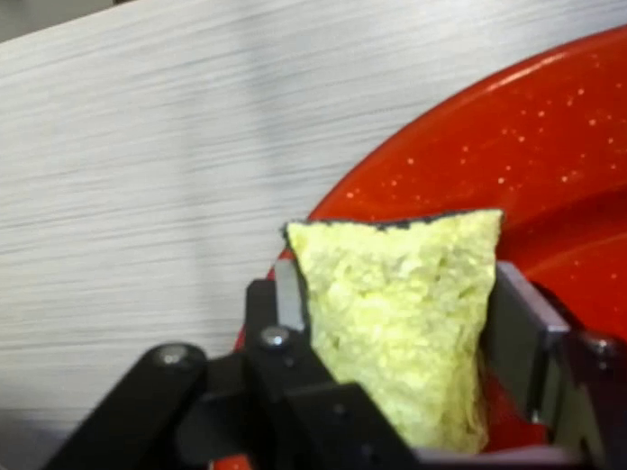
What's the 3D distance the point at (109, 3) to the point at (209, 422)? Measure in inches. Answer: 45.8
How much is the distance from the yellow-green sponge at (398, 329) to the point at (235, 439)? Measure in inches. Answer: 2.0
What's the camera's distance to the point at (375, 430)? Measure in inches. Answer: 3.8
Depth check: is the point at (602, 78) in front of the point at (235, 439) from the camera's point of view? (Y/N) Answer: N
Give the depth of the yellow-green sponge at (398, 329) relative to the camera. Measure in inches. Answer: 6.0
Which one is farther, camera-wise: the point at (309, 129) or the point at (574, 318)? Answer: point at (309, 129)
Quick one: depth of the point at (209, 422)? Measure in inches. Answer: 4.5
How far into the scene is the point at (109, 3), counting from the camera? Measure in inches. Answer: 44.7
